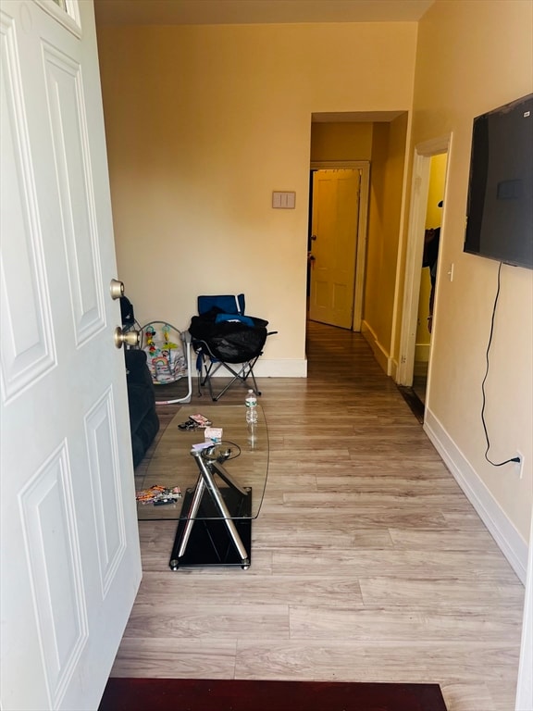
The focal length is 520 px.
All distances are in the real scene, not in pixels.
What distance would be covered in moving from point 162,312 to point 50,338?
354 cm

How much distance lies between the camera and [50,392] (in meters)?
1.13

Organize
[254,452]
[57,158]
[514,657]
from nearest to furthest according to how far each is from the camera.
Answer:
[57,158] < [514,657] < [254,452]

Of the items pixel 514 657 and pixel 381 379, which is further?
pixel 381 379

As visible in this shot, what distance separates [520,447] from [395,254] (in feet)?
8.79

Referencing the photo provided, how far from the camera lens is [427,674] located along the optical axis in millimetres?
1712

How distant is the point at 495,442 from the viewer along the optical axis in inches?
96.5

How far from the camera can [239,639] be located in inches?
72.7

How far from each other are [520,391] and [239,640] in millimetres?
1506

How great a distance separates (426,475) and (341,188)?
4.17 metres

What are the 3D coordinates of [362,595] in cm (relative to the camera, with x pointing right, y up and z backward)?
(38, -96, -205)

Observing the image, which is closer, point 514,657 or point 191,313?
point 514,657

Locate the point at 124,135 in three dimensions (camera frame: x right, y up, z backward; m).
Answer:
(-1.17, 1.81, -4.25)

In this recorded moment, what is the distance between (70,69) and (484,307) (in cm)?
212

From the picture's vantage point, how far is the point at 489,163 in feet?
7.98

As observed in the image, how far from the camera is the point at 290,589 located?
2.08m

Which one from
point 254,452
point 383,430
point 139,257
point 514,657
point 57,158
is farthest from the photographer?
point 139,257

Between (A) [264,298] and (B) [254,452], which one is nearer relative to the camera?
(B) [254,452]

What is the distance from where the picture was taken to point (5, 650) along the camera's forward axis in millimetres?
926

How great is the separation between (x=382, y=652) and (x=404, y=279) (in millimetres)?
3072

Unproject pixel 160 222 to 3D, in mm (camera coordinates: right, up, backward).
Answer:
(-910, 1141, -4434)

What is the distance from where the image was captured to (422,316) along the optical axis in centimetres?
509

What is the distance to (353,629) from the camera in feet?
6.21
